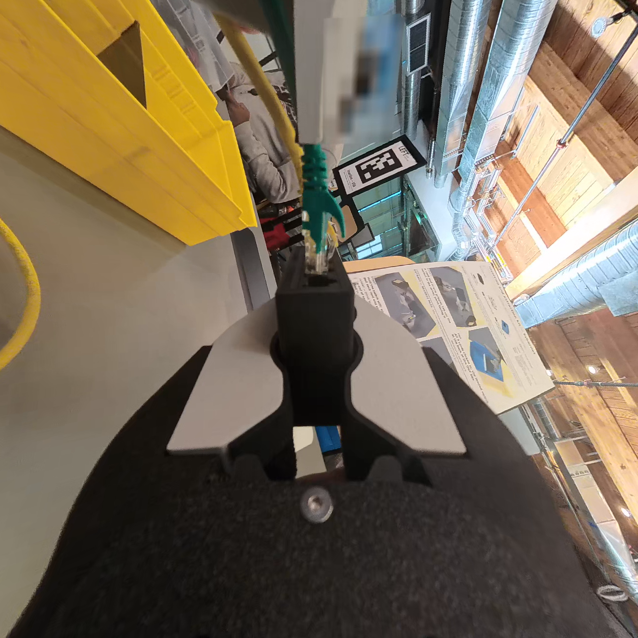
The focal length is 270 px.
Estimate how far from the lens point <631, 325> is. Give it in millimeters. 3072 mm.
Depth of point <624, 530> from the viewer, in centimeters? I'd say 405.6 cm.
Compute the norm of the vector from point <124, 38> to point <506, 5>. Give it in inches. Looks like 147.3 in.
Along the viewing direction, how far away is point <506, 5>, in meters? It's roughly 2.381 m from the lens.
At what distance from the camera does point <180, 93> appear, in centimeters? Maybe 37.1 cm.
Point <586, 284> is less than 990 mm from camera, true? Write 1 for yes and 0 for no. 0
